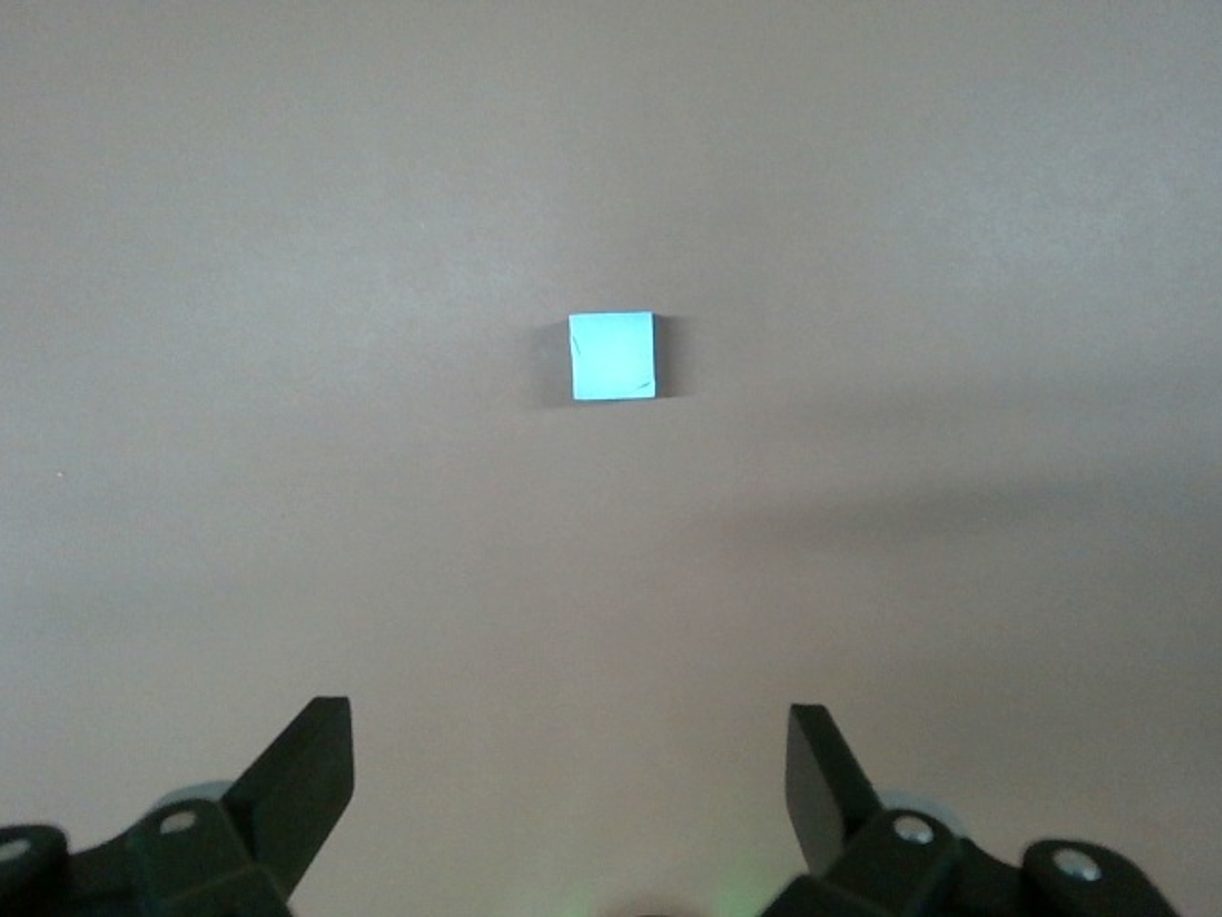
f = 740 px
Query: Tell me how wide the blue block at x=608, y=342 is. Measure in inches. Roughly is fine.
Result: About 2 in
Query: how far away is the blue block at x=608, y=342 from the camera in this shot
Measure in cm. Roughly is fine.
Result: About 53 cm
